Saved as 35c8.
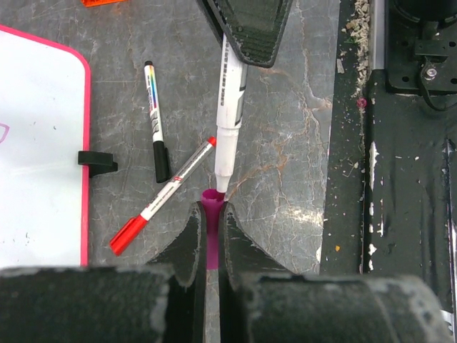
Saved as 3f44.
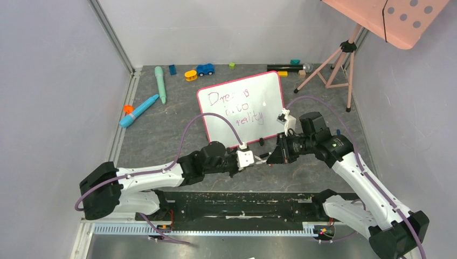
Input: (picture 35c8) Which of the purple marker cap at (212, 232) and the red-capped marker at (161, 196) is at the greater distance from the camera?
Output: The red-capped marker.
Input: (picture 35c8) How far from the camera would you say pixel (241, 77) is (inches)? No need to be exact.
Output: 4 in.
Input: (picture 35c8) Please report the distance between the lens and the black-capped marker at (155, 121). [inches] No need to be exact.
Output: 12 in.
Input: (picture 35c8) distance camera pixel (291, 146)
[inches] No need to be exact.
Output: 12 in.
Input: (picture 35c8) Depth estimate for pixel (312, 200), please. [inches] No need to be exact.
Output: 11 in.
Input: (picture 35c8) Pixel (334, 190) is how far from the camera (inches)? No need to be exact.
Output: 11 in.
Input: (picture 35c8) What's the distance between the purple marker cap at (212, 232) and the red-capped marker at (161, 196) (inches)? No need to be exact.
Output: 7 in.
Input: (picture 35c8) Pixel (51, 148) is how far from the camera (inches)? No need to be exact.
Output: 11 in.
